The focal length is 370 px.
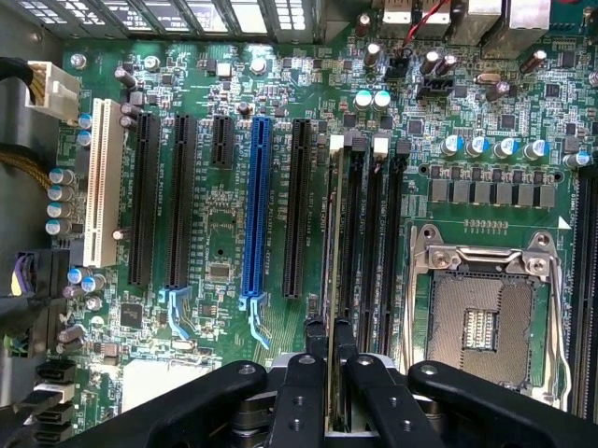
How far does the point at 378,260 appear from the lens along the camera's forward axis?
0.611ft

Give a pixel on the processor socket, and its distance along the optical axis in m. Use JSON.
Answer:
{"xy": [482, 323], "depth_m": 0.183}

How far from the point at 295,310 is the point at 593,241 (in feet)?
0.494

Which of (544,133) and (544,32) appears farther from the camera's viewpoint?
(544,133)

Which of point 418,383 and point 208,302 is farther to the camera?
point 208,302

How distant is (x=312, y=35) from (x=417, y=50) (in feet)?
0.177

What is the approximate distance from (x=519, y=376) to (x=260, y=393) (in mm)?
148

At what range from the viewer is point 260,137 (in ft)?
0.606

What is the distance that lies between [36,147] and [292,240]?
0.145 m

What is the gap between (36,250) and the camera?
18.1cm

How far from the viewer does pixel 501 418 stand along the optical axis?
0.269 feet

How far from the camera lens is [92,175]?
0.184 m

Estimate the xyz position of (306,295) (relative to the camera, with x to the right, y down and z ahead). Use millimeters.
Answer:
(4, 35, 191)

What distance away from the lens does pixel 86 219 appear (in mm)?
184

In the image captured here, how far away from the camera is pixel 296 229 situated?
7.36 inches

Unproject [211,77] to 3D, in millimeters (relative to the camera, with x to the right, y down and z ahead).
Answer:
(-46, -80, 195)

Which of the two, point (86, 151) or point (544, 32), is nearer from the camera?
point (544, 32)

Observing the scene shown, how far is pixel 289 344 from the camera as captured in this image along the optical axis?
0.629 ft

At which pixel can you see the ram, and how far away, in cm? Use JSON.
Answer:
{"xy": [334, 243], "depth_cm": 17.4}
